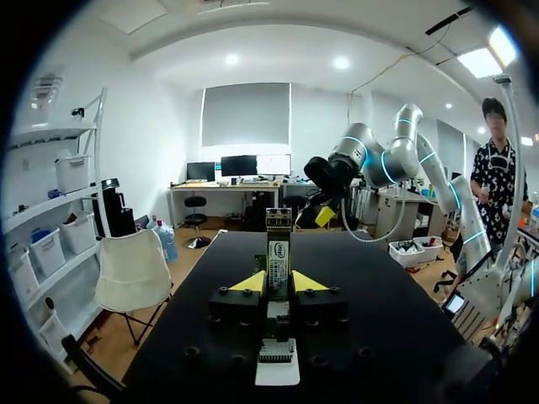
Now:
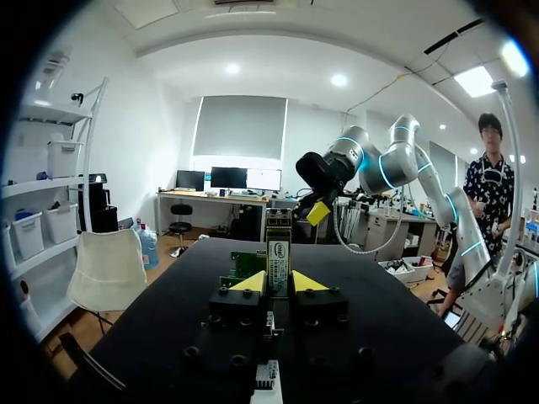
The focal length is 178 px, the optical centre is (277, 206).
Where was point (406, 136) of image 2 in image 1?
[408, 131]
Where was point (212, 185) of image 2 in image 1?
[223, 174]
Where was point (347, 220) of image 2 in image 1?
[358, 201]
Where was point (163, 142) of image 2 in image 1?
[170, 138]
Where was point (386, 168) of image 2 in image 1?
[388, 165]
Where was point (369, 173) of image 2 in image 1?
[372, 169]
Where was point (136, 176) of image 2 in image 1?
[147, 174]
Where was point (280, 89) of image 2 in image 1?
[282, 75]
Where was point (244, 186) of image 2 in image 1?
[255, 172]
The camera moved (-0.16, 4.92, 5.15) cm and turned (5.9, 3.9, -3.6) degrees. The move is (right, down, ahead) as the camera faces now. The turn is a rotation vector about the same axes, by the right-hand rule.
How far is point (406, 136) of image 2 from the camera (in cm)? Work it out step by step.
Same point in image 1: (408, 131)
Lens distortion: too large to triangulate
Depth by eye ≈ 40.9 cm
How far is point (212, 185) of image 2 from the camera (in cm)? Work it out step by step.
Same point in image 1: (223, 174)
Lens distortion: small
Without the rotation = (223, 174) rotated by (-5.9, -3.9, 3.6) degrees = (212, 188)
Parallax in y = 188 − 185 = 3 px, too small to triangulate
Depth by eye ≈ 275.6 cm
